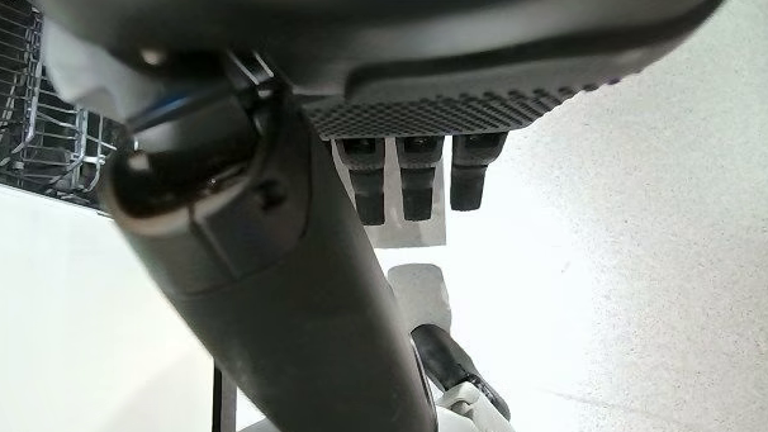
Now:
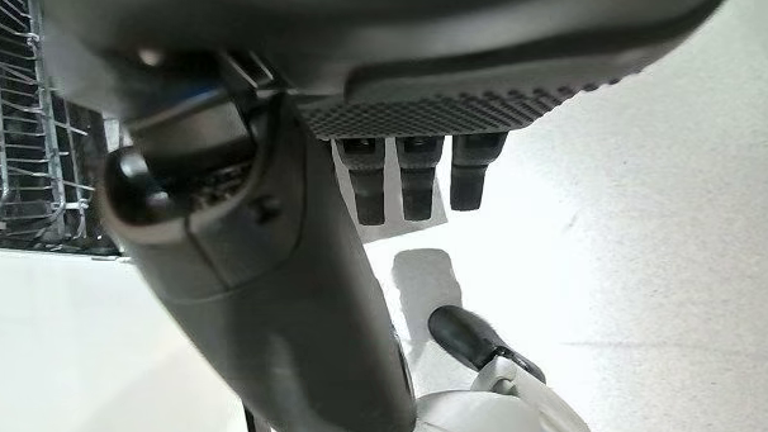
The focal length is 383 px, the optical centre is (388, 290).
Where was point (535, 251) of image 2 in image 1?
[525, 288]
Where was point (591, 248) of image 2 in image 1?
[578, 297]
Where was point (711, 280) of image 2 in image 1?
[687, 350]
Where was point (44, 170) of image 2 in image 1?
[71, 121]
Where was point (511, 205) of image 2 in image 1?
[510, 240]
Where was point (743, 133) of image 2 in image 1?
[744, 215]
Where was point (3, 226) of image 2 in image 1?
[20, 166]
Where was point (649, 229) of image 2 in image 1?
[637, 289]
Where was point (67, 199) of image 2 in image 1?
[87, 152]
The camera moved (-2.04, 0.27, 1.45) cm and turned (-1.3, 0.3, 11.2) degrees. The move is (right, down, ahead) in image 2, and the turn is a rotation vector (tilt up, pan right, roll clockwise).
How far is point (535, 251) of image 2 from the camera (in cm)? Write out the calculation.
Match in image 1: (525, 288)
Lens distortion: small
With the camera's turn undone = (525, 288) rotated by (1.3, -0.3, -11.2) degrees = (519, 253)
Parallax in x = 519 - 535 = -16 px
Pixels from centre = 519 - 388 = 131 px
Depth = (focal length * move right - pixels from centre * move ahead) / parallax = (383 * (-2.04) - 131 * 1.45) / (-16) = (-781.32 - 189.95) / (-16) = -971.27 / (-16) = 60.7 cm
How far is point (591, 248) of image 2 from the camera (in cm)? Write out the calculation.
Match in image 1: (578, 297)
Lens distortion: small
With the camera's turn undone = (578, 297) rotated by (1.3, -0.3, -11.2) degrees = (573, 252)
Parallax in x = 573 - 591 = -18 px
Pixels from centre = 573 - 388 = 185 px
Depth = (focal length * move right - pixels from centre * move ahead) / parallax = (383 * (-2.04) - 185 * 1.45) / (-18) = (-781.32 - 268.25) / (-18) = -1049.57 / (-18) = 58.3 cm
